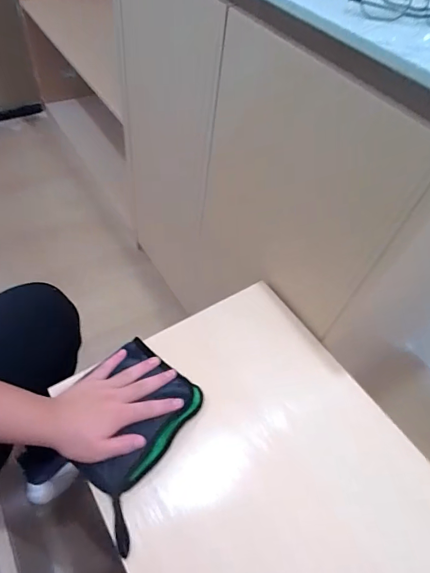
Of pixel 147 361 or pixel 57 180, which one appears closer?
pixel 147 361

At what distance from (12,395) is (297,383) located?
408 millimetres

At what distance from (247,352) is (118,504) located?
0.290 metres

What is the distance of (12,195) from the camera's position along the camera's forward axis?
148.5cm

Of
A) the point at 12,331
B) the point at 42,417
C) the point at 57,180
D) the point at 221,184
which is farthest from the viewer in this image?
the point at 57,180

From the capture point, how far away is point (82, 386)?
513mm

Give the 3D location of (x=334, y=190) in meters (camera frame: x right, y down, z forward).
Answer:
(0.334, -0.272, 1.086)

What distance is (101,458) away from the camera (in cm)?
46.1

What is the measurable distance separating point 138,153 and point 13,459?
40.71 inches

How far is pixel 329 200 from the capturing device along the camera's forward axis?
43.83 inches

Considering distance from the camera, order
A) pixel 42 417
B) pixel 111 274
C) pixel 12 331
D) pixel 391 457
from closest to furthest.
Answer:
pixel 42 417, pixel 391 457, pixel 12 331, pixel 111 274

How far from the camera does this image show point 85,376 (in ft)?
1.746

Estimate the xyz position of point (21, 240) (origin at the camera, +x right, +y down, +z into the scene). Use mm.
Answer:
(-760, -180, 1433)

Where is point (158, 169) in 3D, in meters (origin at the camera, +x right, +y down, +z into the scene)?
(-0.210, -0.426, 1.368)

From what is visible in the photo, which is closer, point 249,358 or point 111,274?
point 249,358

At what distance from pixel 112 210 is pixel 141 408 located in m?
1.060

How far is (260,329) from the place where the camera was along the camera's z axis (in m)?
0.642

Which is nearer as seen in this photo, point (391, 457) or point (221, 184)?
point (391, 457)

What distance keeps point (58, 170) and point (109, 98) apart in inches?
16.81

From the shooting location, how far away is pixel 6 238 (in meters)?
1.431

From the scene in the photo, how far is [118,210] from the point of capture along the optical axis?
141.6 centimetres

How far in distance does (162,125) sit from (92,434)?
1040 mm

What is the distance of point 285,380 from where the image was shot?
0.607 metres
